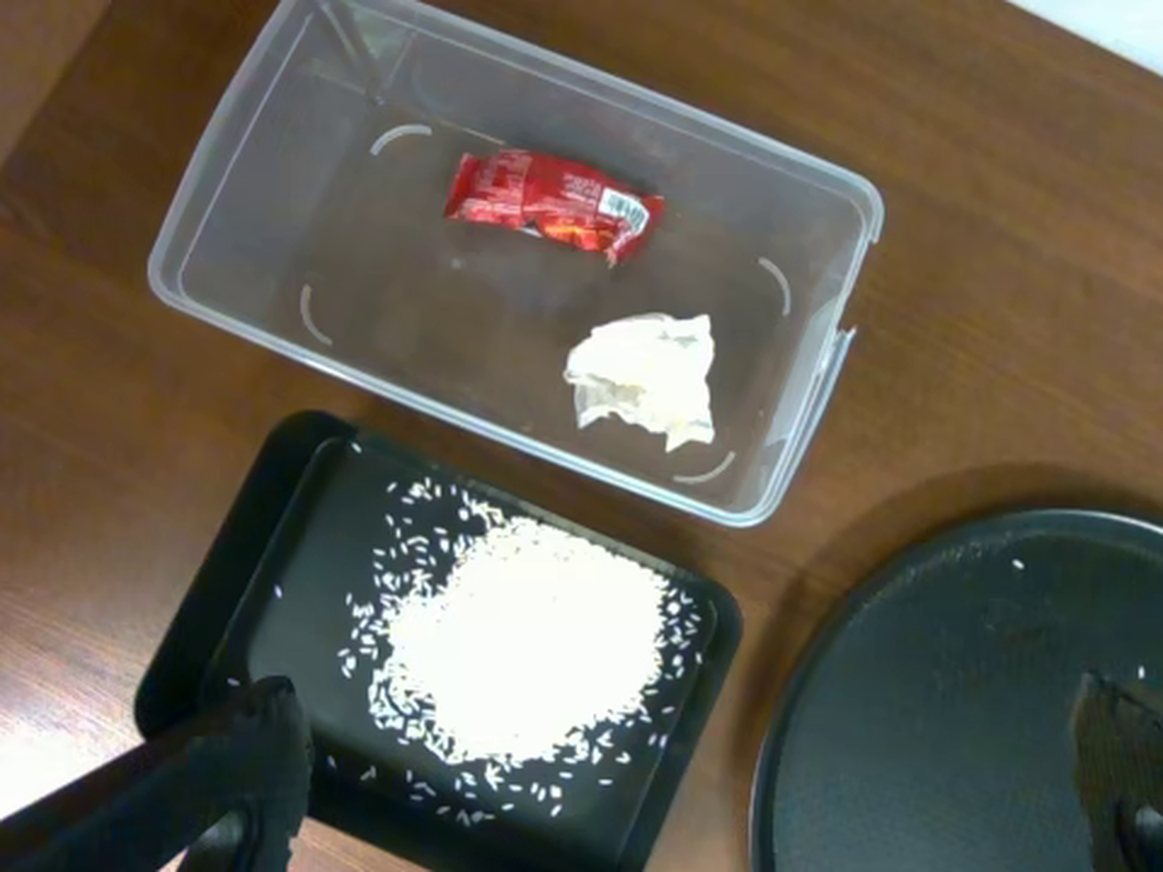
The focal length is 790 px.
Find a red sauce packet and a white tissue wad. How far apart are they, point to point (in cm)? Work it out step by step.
Red sauce packet: at (546, 199), depth ~ 44.7 cm
White tissue wad: at (643, 383), depth ~ 43.7 cm
Offset across the image ~ 11.9 cm
Depth offset = 44.7 - 43.7 = 1.0 cm
Distance = sqrt(offset across the image**2 + depth offset**2) = sqrt(11.9**2 + 1.0**2) = 11.9 cm
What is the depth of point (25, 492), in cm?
43.6
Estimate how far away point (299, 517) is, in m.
0.442
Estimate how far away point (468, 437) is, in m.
0.455
